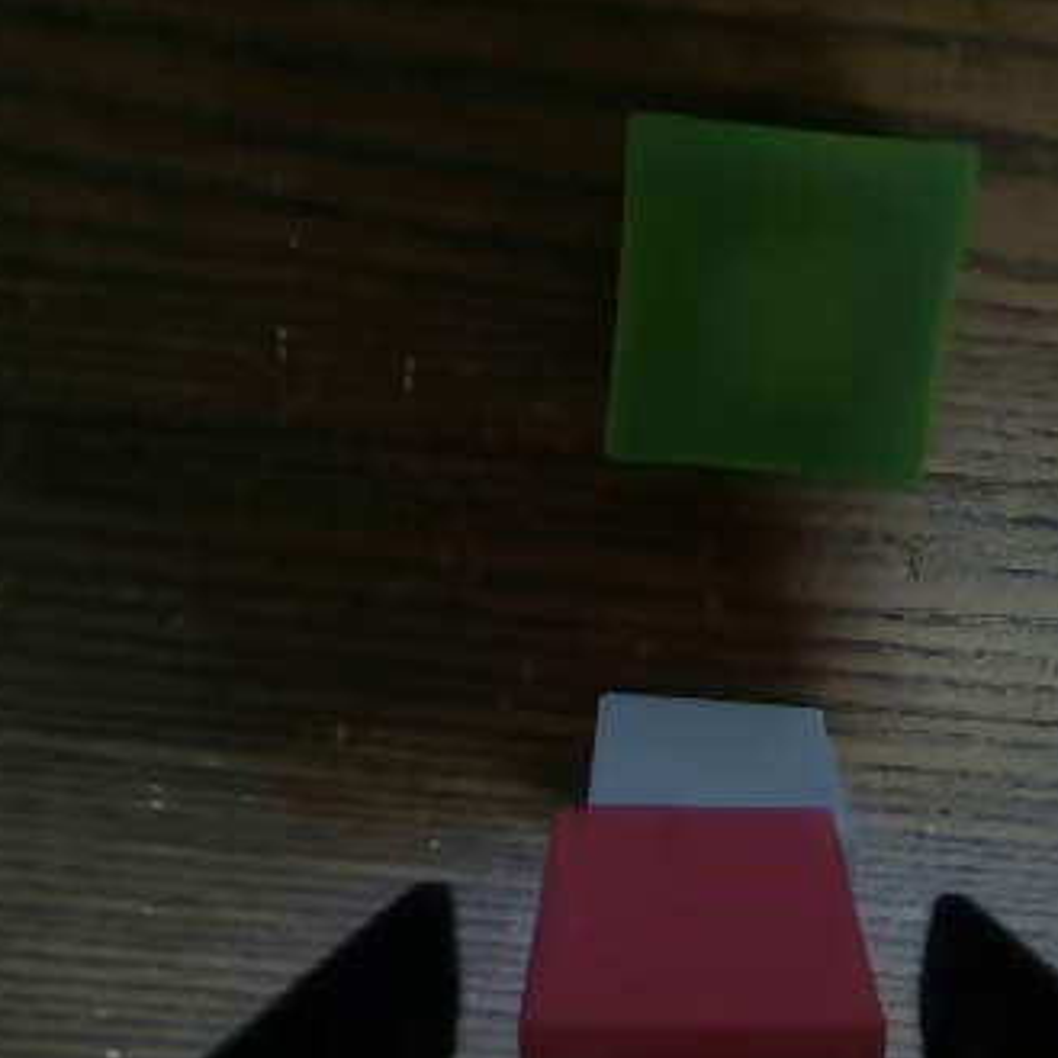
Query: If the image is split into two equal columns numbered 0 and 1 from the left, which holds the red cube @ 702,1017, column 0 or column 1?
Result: column 1
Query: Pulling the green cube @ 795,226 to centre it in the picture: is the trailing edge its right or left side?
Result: right
